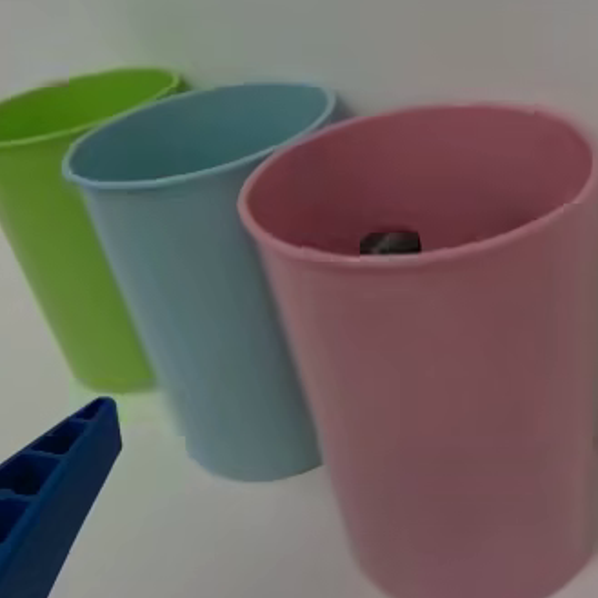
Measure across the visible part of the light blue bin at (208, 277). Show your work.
Real span ~ 23.0 cm
Edges: (183, 434), (210, 90)
Span in the image = sqrt((210 - 183)**2 + (434 - 90)**2) = 345 px
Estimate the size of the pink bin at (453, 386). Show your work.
Real span ~ 26.3 cm
Edges: (395, 111), (554, 591)
Span in the image = sqrt((554 - 395)**2 + (591 - 111)**2) = 506 px
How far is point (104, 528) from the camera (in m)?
0.440
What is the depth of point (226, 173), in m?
0.362
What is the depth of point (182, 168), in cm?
48.2
